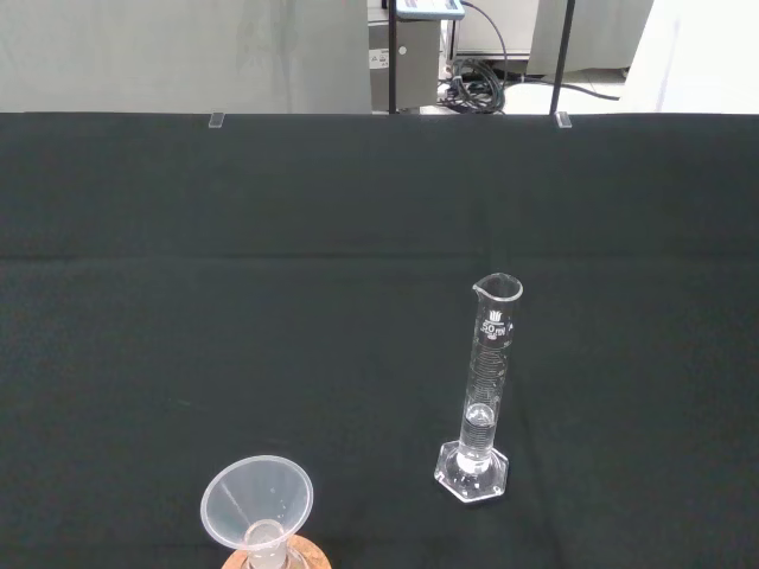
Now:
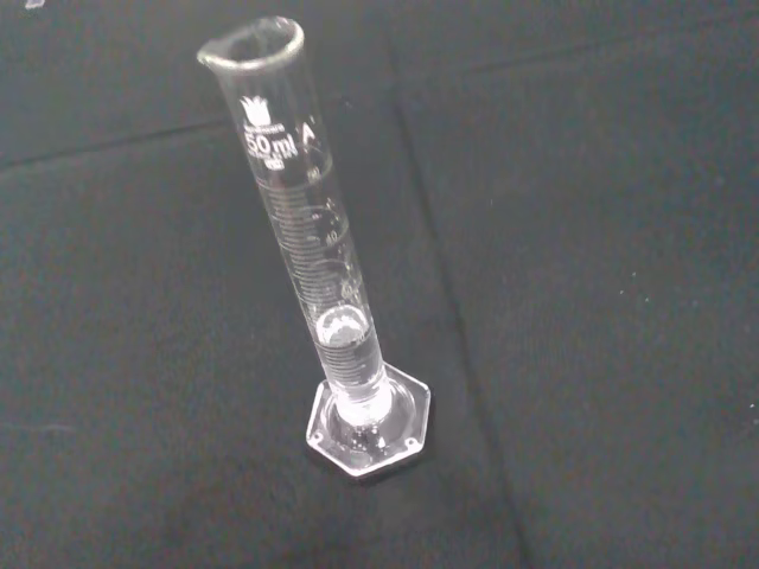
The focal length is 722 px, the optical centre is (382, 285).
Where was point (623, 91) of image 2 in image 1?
[640, 289]
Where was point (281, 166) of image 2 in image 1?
[494, 338]
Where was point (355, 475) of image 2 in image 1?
[463, 502]
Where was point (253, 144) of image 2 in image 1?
[485, 327]
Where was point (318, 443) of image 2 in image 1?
[441, 479]
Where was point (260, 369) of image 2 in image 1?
[402, 426]
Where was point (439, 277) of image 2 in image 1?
[515, 391]
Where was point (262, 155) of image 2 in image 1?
[488, 332]
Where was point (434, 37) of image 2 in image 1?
[517, 218]
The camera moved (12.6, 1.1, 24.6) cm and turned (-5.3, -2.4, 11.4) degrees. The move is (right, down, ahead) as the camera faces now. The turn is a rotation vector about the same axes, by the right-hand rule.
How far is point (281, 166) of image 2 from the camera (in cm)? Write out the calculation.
Match in image 1: (494, 338)
Lens distortion: small
Corrected for the turn = (494, 338) rotated by (5.3, 2.4, -11.4) degrees = (527, 245)
Disparity in x = 527 - 281 = 246 px
Pixels from centre = 527 - 382 = 145 px
Depth = (focal length * move right - pixels from centre * move ahead) / disparity = (722 * 12.6 - 145 * 24.6) / 246 = (9097.2 - 3567) / 246 = 5530.2 / 246 = 22.5 cm
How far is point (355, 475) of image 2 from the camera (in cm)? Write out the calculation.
Match in image 1: (463, 502)
Lens distortion: small
Corrected for the turn = (463, 502) rotated by (5.3, 2.4, -11.4) degrees = (526, 410)
Disparity in x = 526 - 355 = 171 px
Pixels from centre = 526 - 382 = 144 px
Depth = (focal length * move right - pixels from centre * move ahead) / disparity = (722 * 12.6 - 144 * 24.6) / 171 = (9097.2 - 3542.4) / 171 = 5554.8 / 171 = 32.5 cm
